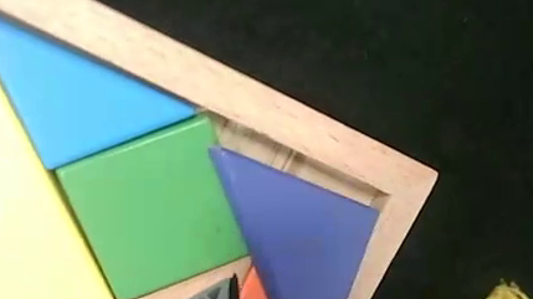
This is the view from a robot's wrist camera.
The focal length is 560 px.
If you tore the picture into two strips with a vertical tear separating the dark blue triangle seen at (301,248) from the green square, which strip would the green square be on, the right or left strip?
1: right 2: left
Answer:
2: left
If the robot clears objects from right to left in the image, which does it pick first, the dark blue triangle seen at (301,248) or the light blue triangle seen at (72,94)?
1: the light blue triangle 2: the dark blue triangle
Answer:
2: the dark blue triangle
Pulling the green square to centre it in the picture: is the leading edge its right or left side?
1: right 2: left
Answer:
1: right
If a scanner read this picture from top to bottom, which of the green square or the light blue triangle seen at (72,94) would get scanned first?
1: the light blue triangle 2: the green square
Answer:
1: the light blue triangle
